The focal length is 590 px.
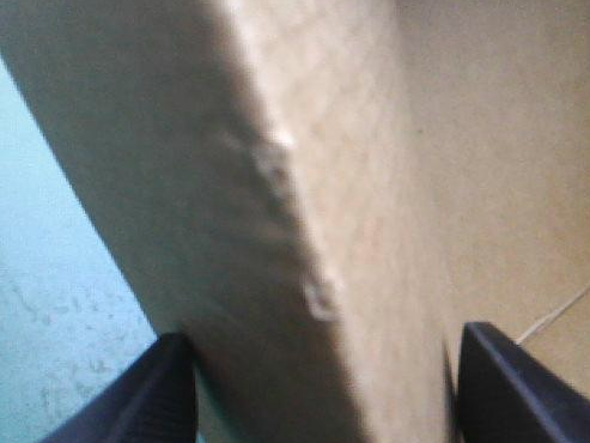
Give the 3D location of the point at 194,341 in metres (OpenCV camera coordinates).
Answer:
(-0.019, 0.023, 0.115)

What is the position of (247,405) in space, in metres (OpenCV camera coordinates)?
(-0.009, 0.034, 0.111)

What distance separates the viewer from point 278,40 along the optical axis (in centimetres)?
6.7

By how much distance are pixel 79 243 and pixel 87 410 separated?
1.143 feet

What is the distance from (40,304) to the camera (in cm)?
39.0

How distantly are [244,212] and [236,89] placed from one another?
0.017m

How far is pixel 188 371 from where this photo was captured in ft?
0.363

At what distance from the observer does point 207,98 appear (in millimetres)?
69

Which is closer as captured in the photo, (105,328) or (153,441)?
(153,441)

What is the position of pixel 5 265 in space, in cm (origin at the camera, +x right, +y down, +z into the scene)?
(-18.8, 2.8, 39.9)

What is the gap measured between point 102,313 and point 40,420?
0.072m

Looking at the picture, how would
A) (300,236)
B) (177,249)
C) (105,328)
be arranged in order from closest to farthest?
(300,236)
(177,249)
(105,328)

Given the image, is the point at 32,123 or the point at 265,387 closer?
the point at 265,387

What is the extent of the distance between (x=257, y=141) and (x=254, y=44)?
0.034 ft

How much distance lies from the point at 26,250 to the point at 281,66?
0.384 metres

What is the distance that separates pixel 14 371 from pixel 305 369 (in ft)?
1.100

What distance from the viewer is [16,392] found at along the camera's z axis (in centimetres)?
36.0

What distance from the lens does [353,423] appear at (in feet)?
0.270

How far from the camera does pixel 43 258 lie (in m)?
0.406

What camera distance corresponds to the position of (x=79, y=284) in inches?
15.82

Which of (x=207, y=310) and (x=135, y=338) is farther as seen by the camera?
(x=135, y=338)

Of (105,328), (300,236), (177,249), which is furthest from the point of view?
(105,328)

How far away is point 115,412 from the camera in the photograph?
0.287ft
